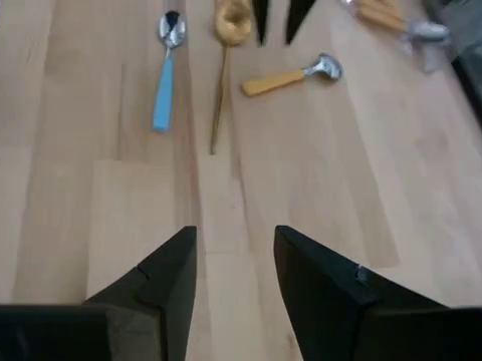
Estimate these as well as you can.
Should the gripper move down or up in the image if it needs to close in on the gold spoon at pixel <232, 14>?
Up.

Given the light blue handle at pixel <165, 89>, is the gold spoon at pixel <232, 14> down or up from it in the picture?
Up.

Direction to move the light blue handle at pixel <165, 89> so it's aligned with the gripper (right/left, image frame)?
Right.

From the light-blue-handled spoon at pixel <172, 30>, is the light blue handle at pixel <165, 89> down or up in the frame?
Down.

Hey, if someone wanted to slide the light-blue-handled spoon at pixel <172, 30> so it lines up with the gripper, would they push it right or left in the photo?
Right.

